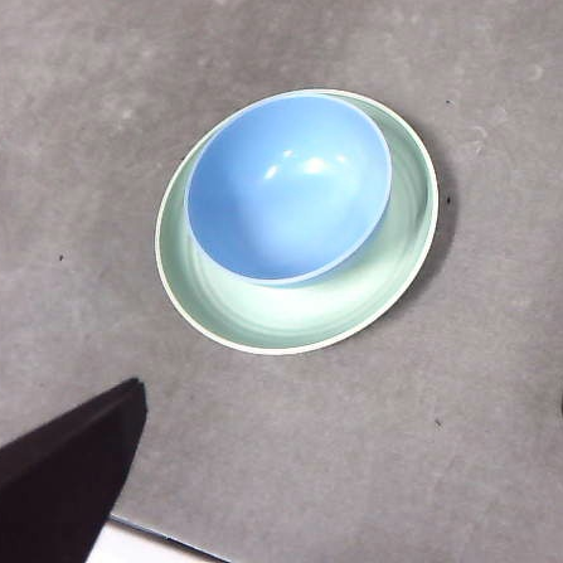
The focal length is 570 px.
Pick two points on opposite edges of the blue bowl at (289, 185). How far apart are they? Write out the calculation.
Actual size: about 13.4 cm
Opposite edges: (222, 266), (356, 108)
Size in pixels = sqrt((356 - 222)^2 + (266 - 108)^2) = 207 px
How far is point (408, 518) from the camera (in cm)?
31.9
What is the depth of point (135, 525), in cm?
35.3
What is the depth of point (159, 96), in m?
0.486
